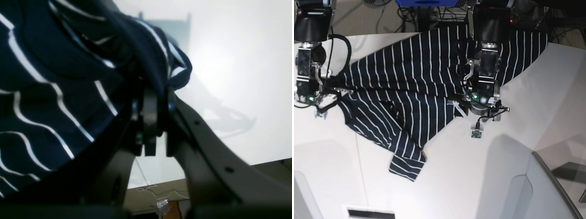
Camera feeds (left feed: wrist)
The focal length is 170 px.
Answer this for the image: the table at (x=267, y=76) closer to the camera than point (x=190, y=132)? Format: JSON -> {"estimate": false}
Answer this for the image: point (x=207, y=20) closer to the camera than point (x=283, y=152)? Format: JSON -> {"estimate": true}
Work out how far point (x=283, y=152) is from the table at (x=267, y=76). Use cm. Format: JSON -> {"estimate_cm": 11.7}
